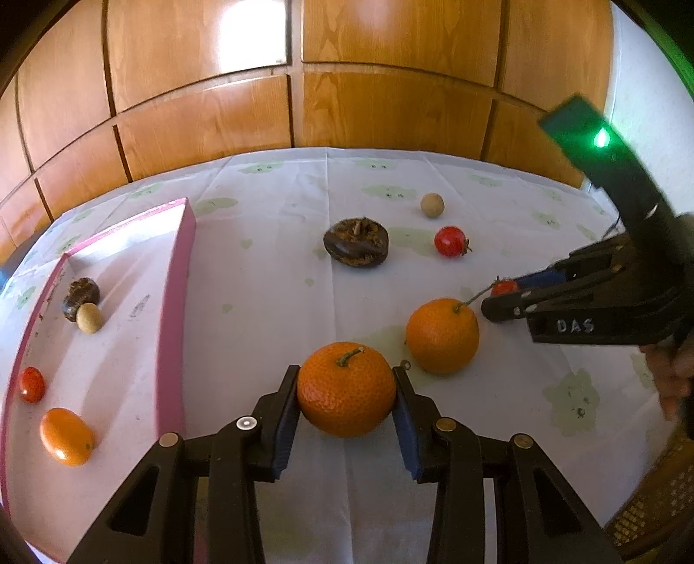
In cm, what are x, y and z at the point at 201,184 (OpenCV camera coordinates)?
(-20.4, -16.7, 31.2)

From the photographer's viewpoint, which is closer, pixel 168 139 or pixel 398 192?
pixel 398 192

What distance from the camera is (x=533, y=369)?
0.465 feet

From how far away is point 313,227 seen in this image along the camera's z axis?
0.768ft

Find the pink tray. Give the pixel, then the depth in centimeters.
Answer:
[176, 304], 14.7 centimeters

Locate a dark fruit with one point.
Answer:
[81,297]

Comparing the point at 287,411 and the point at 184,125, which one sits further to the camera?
the point at 184,125

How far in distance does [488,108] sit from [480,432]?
55.8cm

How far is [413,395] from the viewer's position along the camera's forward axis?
3.55 inches

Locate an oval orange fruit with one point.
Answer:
(66,436)

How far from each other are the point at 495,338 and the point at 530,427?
0.07 m

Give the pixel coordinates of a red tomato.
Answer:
(31, 384)

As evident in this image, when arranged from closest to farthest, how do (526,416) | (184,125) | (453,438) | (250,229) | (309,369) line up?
1. (453,438)
2. (309,369)
3. (526,416)
4. (250,229)
5. (184,125)

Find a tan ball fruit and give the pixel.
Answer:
(89, 318)

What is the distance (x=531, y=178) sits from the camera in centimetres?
42.7

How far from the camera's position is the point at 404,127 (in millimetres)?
408

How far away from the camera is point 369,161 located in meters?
0.36

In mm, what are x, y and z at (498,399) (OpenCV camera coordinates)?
(89, 57, 129)

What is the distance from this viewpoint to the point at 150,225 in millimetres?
213

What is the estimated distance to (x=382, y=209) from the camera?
0.869 feet

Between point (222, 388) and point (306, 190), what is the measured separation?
0.24m

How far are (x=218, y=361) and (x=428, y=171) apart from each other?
0.37 meters
